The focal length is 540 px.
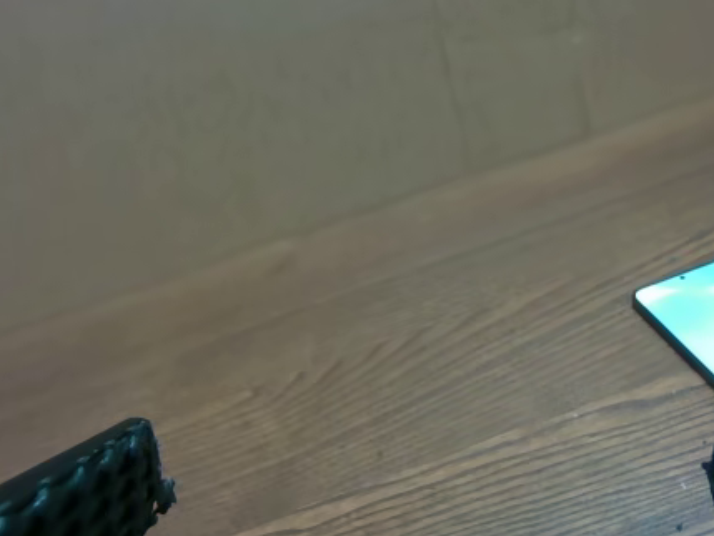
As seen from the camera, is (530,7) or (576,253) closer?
(576,253)

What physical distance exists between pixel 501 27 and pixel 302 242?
12.47 inches

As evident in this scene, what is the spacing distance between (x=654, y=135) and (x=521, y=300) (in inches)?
12.03

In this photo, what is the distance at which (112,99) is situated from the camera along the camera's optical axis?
56.4 cm

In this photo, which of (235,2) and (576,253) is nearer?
(576,253)

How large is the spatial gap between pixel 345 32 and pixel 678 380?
1.461 feet

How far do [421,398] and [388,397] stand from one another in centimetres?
2.4

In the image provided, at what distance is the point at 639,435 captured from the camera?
264 millimetres

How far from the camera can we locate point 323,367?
1.334 feet

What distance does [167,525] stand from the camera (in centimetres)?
33.1

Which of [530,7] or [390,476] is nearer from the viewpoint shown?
[390,476]

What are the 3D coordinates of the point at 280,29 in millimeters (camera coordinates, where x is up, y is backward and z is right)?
(237, -544, -75)

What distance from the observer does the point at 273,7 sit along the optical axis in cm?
53.6

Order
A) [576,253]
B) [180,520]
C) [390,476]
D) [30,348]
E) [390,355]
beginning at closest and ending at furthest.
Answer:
[390,476]
[180,520]
[390,355]
[576,253]
[30,348]

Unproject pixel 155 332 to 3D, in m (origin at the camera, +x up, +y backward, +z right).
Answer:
(-0.061, -0.546, -0.191)

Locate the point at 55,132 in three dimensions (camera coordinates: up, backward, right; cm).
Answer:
(13.6, -57.6, -29.8)

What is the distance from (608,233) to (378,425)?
0.25 m

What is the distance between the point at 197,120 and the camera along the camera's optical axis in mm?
578

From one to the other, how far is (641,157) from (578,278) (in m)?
0.22

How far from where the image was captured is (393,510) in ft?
0.93

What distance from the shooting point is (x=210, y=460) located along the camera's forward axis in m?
0.36

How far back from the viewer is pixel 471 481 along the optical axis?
0.28 meters

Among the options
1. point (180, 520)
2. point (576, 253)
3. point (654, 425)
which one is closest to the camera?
point (654, 425)
